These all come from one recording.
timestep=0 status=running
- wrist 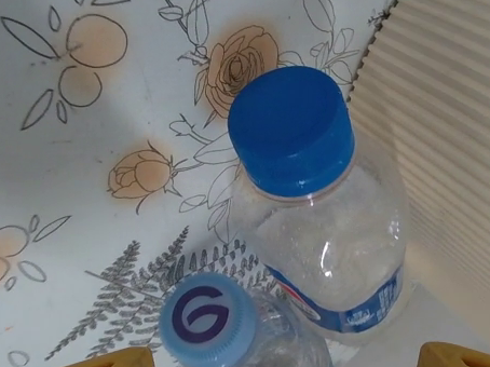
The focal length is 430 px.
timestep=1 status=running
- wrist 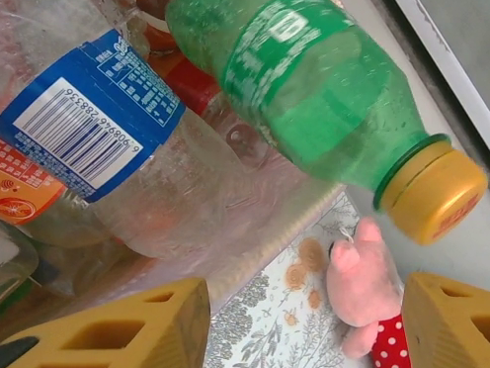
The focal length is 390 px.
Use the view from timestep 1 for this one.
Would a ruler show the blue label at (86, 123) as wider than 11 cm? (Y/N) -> N
